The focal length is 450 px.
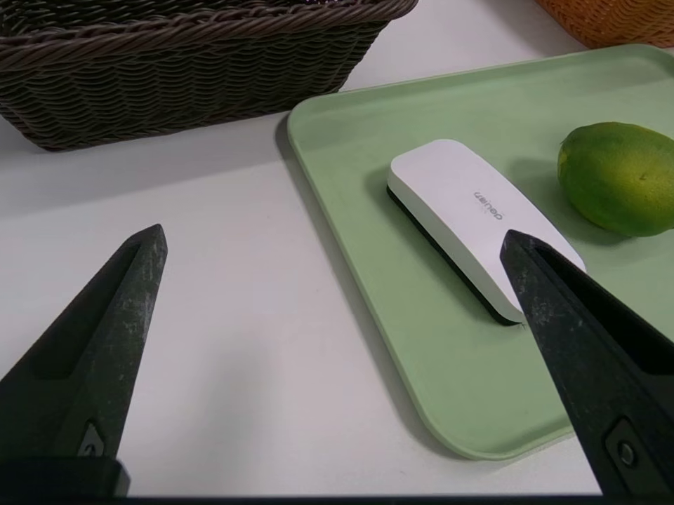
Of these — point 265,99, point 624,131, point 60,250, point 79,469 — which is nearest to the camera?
point 79,469

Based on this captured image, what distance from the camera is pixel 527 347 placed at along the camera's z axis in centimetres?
26.7

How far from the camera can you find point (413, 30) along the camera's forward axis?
441 millimetres

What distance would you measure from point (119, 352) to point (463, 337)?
0.21 m

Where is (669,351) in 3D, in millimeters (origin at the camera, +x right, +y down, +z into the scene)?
(58, 18, 84)

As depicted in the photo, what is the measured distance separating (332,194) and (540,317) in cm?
21.3

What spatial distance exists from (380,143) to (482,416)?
200mm

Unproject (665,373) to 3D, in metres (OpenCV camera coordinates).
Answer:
(0.056, 0.021, 0.081)

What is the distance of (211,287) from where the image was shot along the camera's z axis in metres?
0.26

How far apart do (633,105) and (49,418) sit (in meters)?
0.48

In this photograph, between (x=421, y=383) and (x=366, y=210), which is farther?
(x=366, y=210)

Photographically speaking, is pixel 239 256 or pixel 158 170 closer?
pixel 239 256

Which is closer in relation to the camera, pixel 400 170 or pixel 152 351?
pixel 152 351

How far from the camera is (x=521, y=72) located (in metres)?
0.41

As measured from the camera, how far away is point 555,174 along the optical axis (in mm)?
351

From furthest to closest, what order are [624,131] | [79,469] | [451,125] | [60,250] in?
[451,125]
[624,131]
[60,250]
[79,469]

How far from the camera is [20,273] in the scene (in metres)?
0.25

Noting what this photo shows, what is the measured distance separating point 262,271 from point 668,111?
0.38 m

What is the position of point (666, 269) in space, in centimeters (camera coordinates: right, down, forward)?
(21.6, 1.1, 31.5)

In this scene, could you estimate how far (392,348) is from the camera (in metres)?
0.24

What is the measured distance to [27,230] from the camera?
0.858 feet

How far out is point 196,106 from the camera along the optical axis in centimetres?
30.7

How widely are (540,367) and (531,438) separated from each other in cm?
4.1
